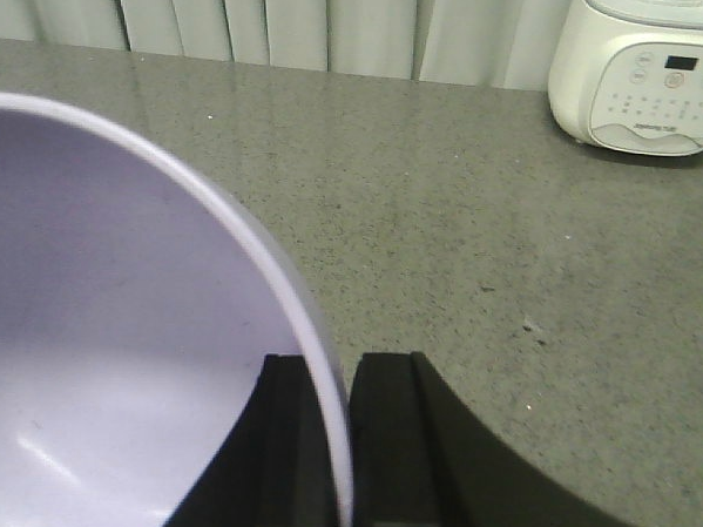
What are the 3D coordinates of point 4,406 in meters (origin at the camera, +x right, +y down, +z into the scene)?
(-0.092, 0.038, 0.154)

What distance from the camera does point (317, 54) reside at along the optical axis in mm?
876

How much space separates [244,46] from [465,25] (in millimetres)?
334

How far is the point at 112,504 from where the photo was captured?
0.508 feet

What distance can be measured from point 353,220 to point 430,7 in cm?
38.5

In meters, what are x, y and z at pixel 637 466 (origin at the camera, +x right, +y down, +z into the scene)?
(0.199, 0.141, 0.416)

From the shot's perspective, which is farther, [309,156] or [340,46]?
[340,46]

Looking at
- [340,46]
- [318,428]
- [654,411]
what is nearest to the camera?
[318,428]

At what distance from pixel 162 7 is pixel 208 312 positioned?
0.870m

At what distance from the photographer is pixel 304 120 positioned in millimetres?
775

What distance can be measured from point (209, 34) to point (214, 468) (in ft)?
2.994

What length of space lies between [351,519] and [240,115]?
757 mm

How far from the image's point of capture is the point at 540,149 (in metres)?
0.729

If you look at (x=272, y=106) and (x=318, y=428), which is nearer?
(x=318, y=428)

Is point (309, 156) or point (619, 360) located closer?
point (619, 360)

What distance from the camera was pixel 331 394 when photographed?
0.091 metres

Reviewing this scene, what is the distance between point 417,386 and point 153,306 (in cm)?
7.7

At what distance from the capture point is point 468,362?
47.9 centimetres

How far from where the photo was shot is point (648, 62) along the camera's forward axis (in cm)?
61.9

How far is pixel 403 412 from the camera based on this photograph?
0.098 metres

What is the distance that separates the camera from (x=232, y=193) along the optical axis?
0.649 meters

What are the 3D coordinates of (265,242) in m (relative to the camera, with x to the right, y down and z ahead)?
(-0.014, -0.003, 0.094)

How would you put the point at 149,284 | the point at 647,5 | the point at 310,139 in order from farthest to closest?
the point at 310,139, the point at 647,5, the point at 149,284
